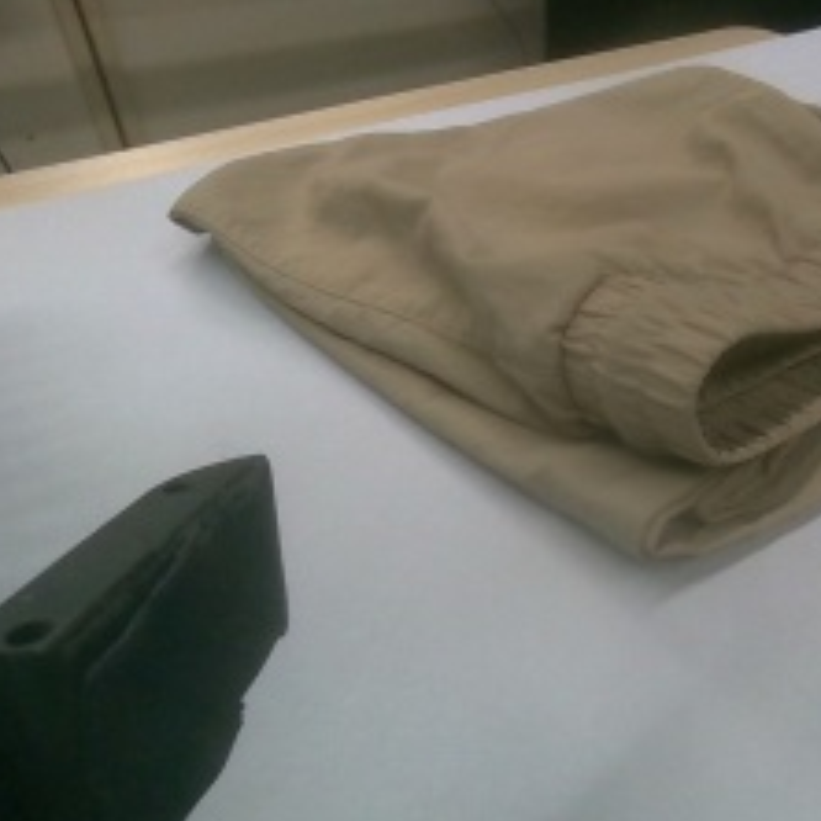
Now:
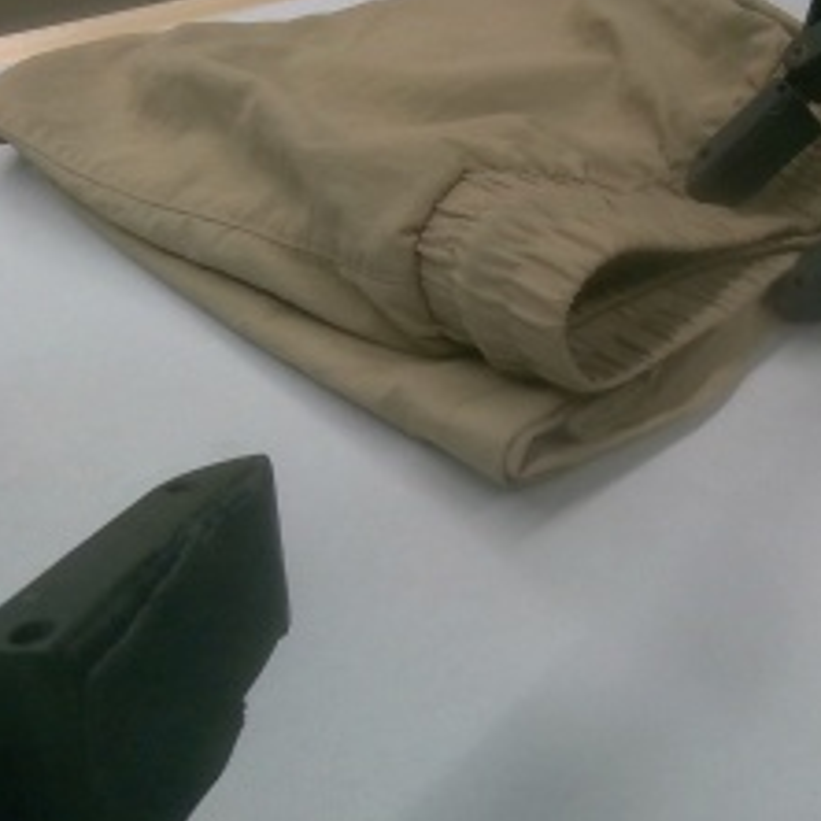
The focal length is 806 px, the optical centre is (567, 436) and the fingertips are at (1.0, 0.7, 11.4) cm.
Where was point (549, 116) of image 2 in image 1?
[671, 223]
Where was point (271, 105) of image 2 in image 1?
[440, 222]
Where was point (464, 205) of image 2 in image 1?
[602, 305]
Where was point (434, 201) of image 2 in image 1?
[576, 304]
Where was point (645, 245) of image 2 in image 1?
[763, 330]
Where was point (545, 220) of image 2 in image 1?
[673, 314]
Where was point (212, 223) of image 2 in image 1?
[388, 315]
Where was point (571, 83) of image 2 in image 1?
[688, 194]
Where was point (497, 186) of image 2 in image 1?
[630, 288]
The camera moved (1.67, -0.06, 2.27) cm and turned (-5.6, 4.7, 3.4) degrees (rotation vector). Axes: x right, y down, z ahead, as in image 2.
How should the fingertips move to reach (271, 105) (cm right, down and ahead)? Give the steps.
Same point in image 1: (440, 222)
Lens distortion: small
With the camera's turn undone = (440, 222) rotated by (5.6, -4.7, -3.4) degrees = (350, 141)
Shift in x = 350 - 271 = 79 px
Pixels from centre = 350 - 567 = -217 px
Depth = (focal length · move right - pixels from centre · move ahead) / shift = (806 · 1.67 - (-217) · 2.27) / 79 = (1346.02 - (-492.59)) / 79 = 1838.61 / 79 = 23.3 cm
Right of the camera = (x - centre x) · depth / focal length = (271 - 567) · 23.3 / 806 = -8.6 cm
Down from the camera = (y - centre y) · depth / focal length = (105 - 436) · 23.3 / 806 = -9.6 cm
Offset = (right, down, depth) - fingertips = (-8.6, -9.6, 23.3) - (1.0, 0.7, 11.4) = (-9.6, -10.3, 11.9) cm
Between the fingers? no
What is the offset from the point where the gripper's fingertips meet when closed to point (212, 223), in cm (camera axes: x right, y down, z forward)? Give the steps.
Same point in image 1: (388, 315)
Lens distortion: small
With the camera's turn undone = (388, 315) rotated by (5.6, -4.7, -3.4) degrees = (303, 243)
Shift in x = 303 - 212 = 91 px
Pixels from centre = 303 - 567 = -264 px
Depth = (focal length · move right - pixels from centre · move ahead) / shift = (806 · 1.67 - (-264) · 2.27) / 91 = (1346.02 - (-599.28)) / 91 = 1945.3 / 91 = 21.4 cm
Right of the camera = (x - centre x) · depth / focal length = (212 - 567) · 21.4 / 806 = -9.4 cm
Down from the camera = (y - centre y) · depth / focal length = (223 - 436) · 21.4 / 806 = -5.7 cm
Offset = (right, down, depth) - fingertips = (-9.4, -5.7, 21.4) - (1.0, 0.7, 11.4) = (-10.4, -6.4, 10.0) cm
Between the fingers? no
